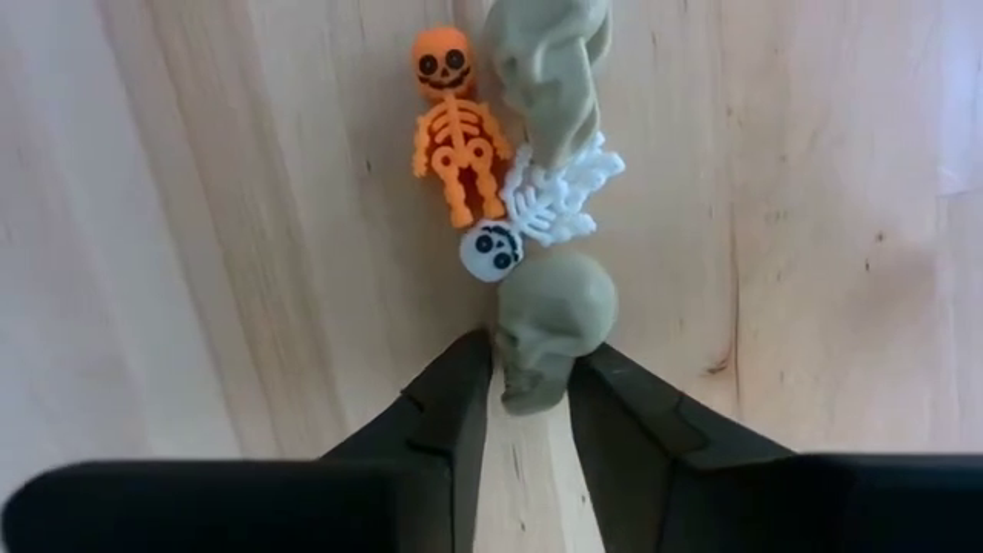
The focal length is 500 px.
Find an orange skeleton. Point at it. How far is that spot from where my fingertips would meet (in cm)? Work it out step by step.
Where the fingertips would meet: at (535, 359), depth ≈ 10.9 cm
Orange skeleton: at (458, 140), depth ≈ 8.5 cm
Ahead = object depth − fingertip depth = 8.5 − 10.9 = -2.4 cm
Right of the fingertips ≈ -1.5 cm
Down from the fingertips ≈ -4.1 cm
Distance = √(ahead² + right² + down²) = √((-2.4)² + (-1.5)² + (-4.1)²) = 5.0 cm
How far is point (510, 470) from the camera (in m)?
0.113
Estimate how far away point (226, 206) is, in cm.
9.9
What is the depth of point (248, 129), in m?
0.096
